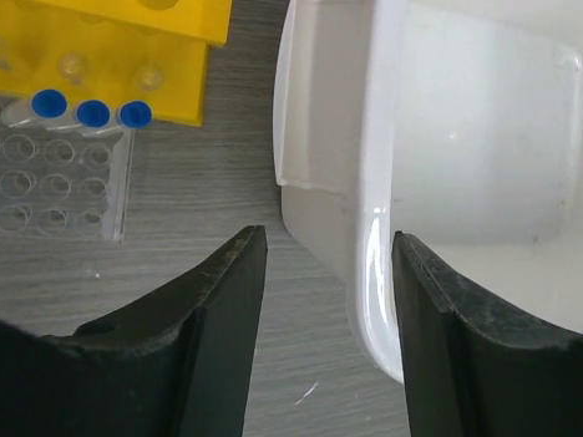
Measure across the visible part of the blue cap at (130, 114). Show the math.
Real span: about 1.5 cm
Edges: (118, 114), (151, 114)
Span in the image = 151 - 118 = 33 px
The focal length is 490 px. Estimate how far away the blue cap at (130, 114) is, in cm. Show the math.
Depth = focal length * real span / span in the image = 490 * 1.5 / 33 = 22.3 cm
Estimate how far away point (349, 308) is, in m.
0.19
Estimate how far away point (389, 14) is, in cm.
17.1
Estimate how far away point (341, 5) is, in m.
0.19
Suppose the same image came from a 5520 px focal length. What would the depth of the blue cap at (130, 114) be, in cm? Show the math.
Depth = focal length * real span / span in the image = 5520 * 1.5 / 33 = 250.9 cm
